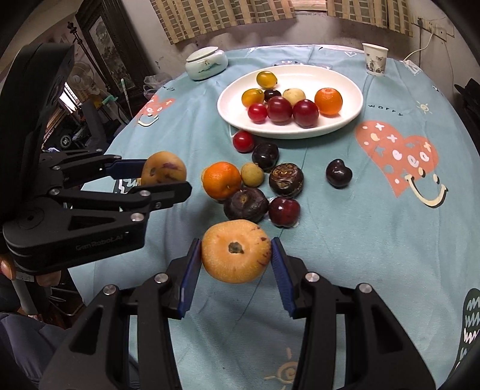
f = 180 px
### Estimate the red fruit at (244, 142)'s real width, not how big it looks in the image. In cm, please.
3.0 centimetres

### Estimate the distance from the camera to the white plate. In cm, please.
30.4 centimetres

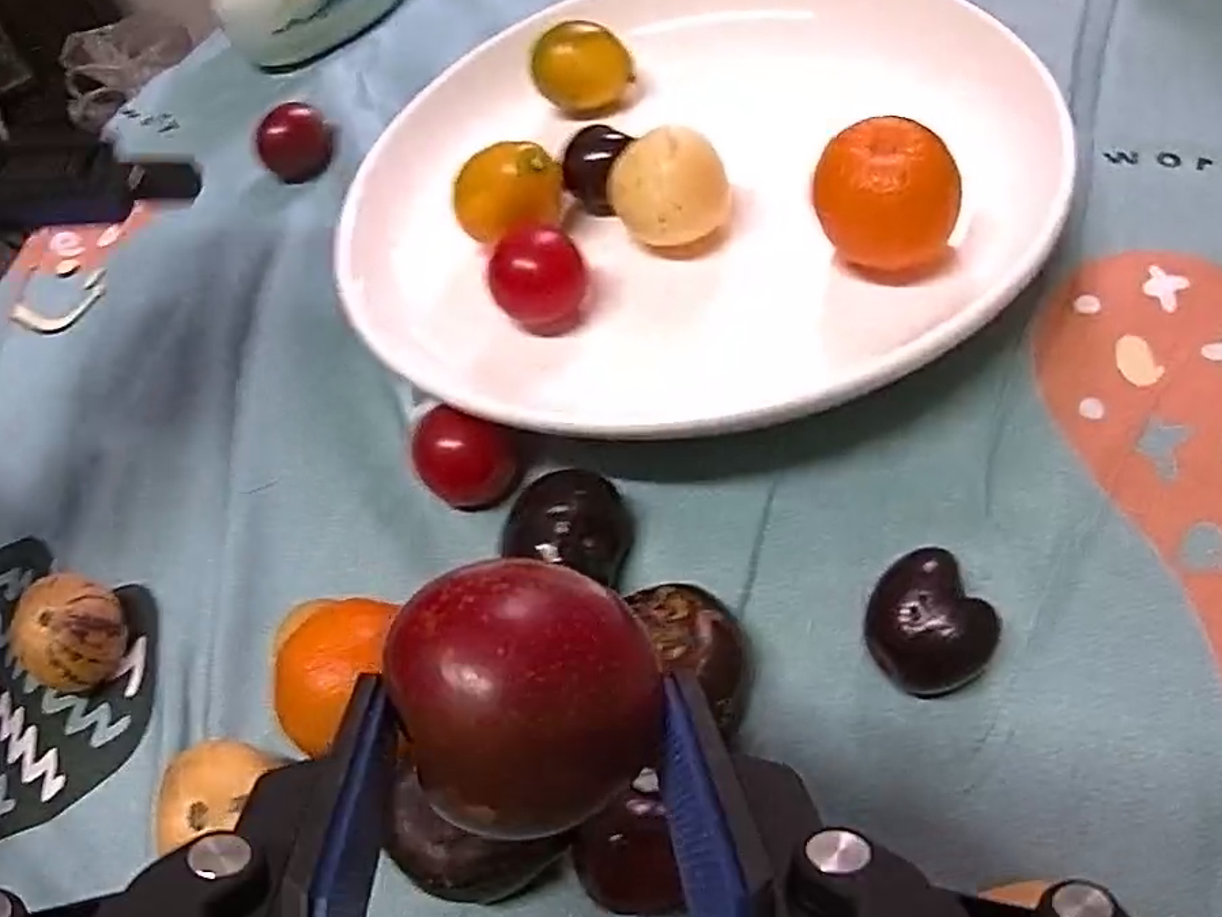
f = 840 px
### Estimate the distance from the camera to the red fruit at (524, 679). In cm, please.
10.2 centimetres

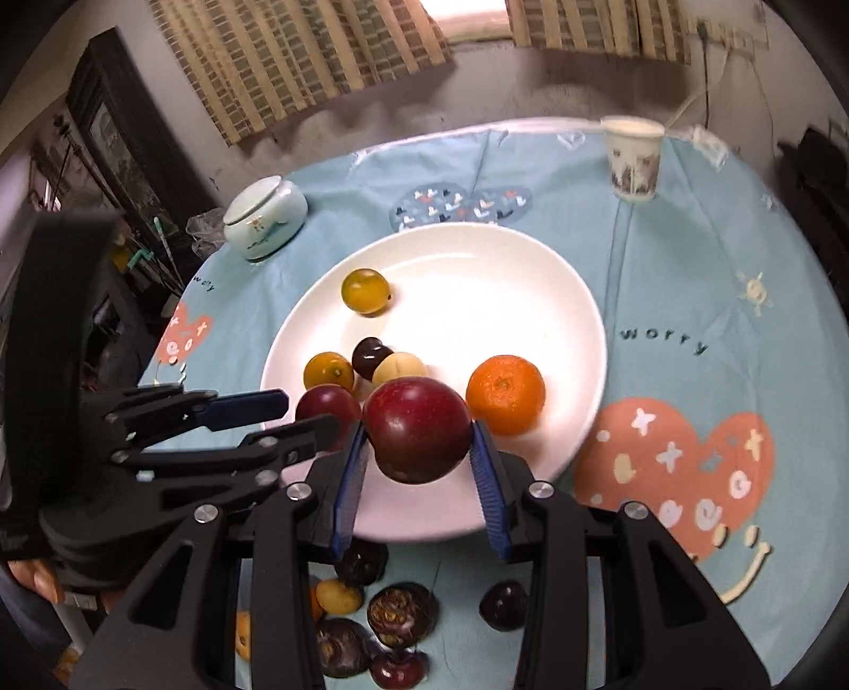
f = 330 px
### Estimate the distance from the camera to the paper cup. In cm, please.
21.3 centimetres

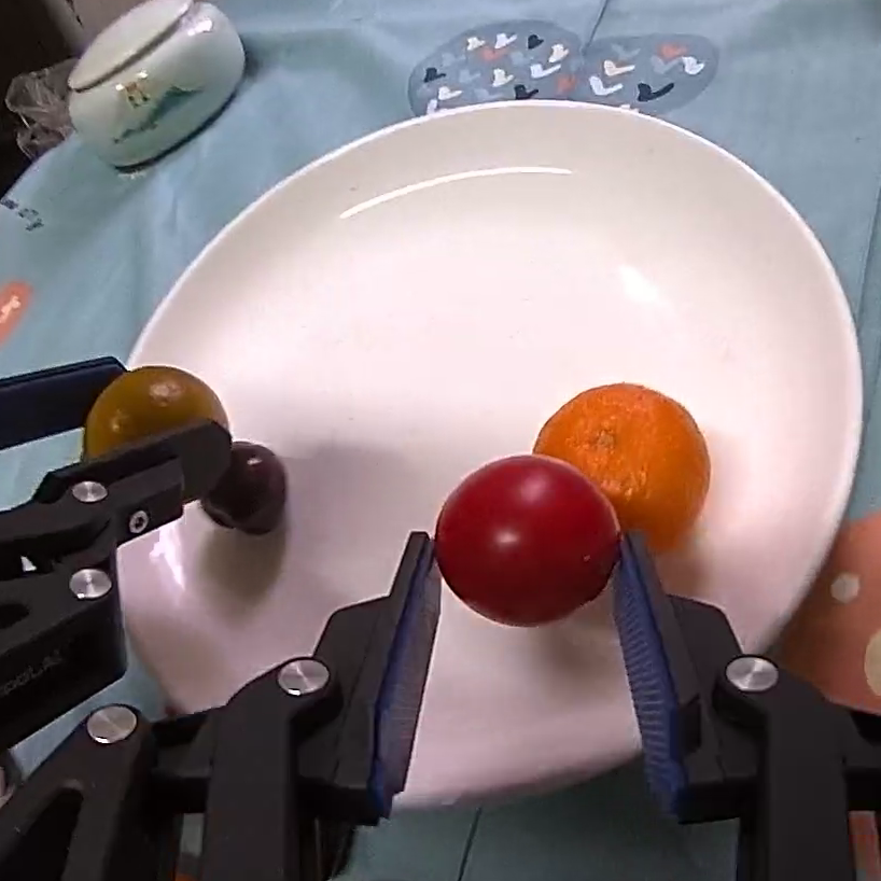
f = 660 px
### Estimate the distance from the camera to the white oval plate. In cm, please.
24.6 centimetres

